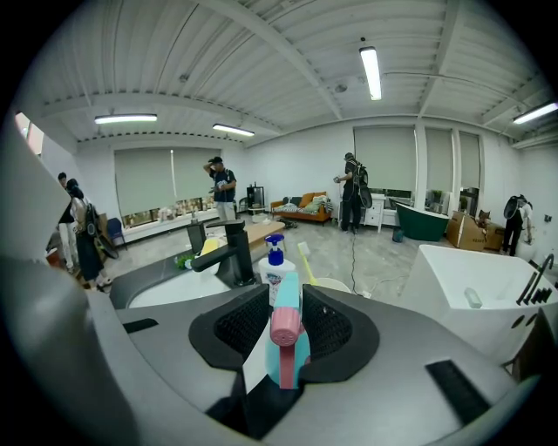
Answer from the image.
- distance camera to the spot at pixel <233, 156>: 4.5m.
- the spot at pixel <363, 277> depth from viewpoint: 1.3m.
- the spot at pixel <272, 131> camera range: 3.4m.
